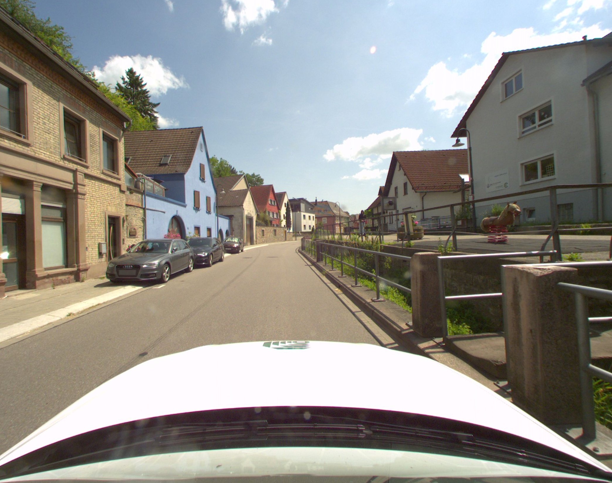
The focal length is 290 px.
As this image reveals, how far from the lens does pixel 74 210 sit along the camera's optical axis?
30.5ft

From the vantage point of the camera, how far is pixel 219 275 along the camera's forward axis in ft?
36.1

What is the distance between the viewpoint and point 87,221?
999 centimetres

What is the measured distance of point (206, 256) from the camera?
13665mm

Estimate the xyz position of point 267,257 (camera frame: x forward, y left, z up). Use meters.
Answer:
(20.27, 2.83, -1.09)

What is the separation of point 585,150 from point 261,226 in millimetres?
38113

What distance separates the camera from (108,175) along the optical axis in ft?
37.0

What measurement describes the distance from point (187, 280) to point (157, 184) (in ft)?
35.0

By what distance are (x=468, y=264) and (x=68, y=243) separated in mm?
11834

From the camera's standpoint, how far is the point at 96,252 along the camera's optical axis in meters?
10.5

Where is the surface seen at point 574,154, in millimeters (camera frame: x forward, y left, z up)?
(14295, -12348, 3998)

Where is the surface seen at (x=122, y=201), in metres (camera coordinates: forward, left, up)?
(12.34, 8.44, 1.80)

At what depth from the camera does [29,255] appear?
302 inches

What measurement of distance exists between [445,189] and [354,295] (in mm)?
24612

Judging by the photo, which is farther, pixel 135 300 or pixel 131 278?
pixel 131 278

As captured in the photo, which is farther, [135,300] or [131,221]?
[131,221]

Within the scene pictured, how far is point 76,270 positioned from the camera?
9267 millimetres

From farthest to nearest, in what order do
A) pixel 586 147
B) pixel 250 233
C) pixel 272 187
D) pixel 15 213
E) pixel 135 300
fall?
pixel 272 187, pixel 250 233, pixel 586 147, pixel 15 213, pixel 135 300

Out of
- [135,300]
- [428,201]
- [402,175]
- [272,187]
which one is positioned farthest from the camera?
[272,187]

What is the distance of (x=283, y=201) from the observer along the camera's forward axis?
2544 inches

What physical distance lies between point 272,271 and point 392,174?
88.4 ft

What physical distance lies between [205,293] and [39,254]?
17.3 ft

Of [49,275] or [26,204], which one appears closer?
[26,204]
